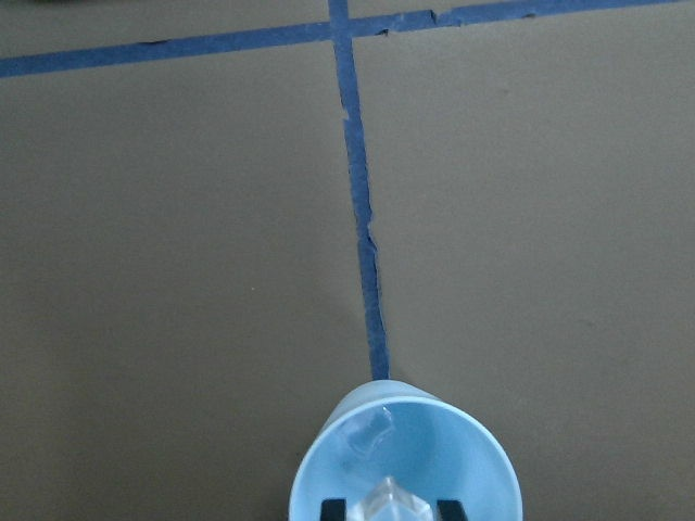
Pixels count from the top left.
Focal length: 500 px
Measured from the camera, the spot at pixel <189, 135> is 25.3 centimetres away.
From the spot at pixel <459, 56> to the spot at pixel <427, 286> it is 11.8 centimetres.
Looking through the camera, the spot at pixel <298, 439> is about 24.7 centimetres away.
